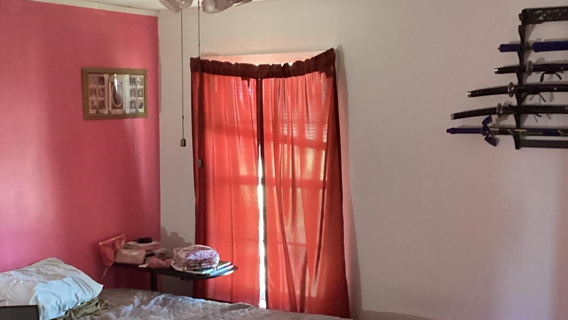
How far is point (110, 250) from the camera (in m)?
5.201
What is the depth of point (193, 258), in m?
4.991
